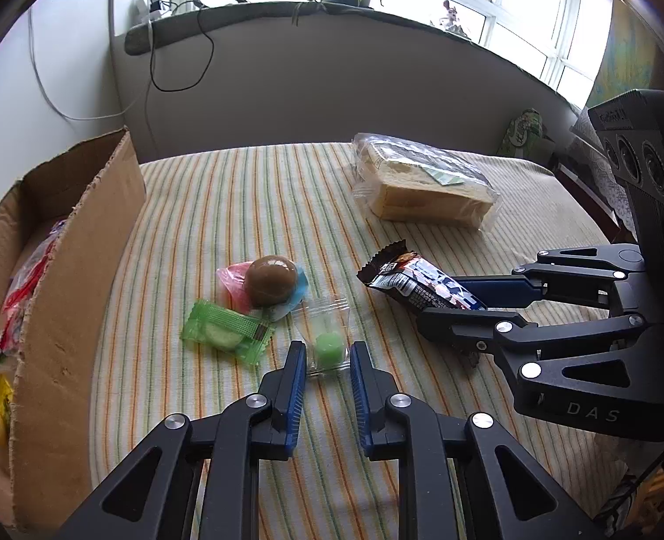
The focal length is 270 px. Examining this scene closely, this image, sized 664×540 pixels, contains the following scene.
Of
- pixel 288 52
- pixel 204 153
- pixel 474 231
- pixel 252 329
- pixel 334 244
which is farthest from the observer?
pixel 288 52

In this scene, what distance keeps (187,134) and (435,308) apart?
649 millimetres

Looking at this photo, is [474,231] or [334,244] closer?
[334,244]

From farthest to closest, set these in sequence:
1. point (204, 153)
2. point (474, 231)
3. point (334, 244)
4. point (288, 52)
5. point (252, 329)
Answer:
1. point (288, 52)
2. point (204, 153)
3. point (474, 231)
4. point (334, 244)
5. point (252, 329)

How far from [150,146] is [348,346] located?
2.216ft

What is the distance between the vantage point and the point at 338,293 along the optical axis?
0.149 meters

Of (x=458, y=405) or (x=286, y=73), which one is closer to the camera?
(x=458, y=405)

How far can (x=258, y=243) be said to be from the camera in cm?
16.5

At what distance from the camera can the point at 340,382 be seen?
0.382 feet

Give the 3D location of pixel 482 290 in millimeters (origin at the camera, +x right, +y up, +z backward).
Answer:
(84, -10, -134)

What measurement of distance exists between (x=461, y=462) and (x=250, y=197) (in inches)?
7.92

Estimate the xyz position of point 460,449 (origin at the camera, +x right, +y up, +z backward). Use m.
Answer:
(0.038, -0.052, -0.060)

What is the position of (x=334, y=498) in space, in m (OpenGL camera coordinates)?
(0.001, -0.093, -0.082)

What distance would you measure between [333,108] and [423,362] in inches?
24.36

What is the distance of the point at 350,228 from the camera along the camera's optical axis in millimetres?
183

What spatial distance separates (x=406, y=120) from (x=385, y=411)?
73.1cm

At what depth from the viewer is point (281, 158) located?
233mm

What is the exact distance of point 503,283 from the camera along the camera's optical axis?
4.88 inches

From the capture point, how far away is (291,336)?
0.130 metres

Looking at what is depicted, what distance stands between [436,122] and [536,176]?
0.427 m

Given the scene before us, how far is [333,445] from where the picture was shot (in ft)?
0.320

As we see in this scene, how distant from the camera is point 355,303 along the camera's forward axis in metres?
0.147

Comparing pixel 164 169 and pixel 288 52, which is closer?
pixel 164 169
